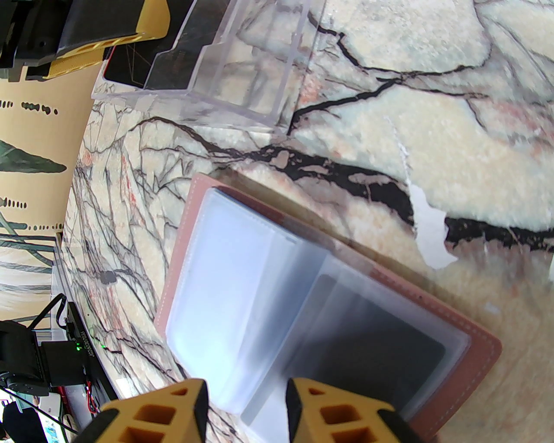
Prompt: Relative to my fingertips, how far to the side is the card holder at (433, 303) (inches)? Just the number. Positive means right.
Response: +2.2

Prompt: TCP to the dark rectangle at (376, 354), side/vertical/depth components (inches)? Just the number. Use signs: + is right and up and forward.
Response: [+1.5, +0.4, -0.2]

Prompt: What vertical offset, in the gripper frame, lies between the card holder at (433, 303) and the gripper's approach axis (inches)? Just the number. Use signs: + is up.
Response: +1.1

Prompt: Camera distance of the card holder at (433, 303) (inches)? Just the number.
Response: 3.0

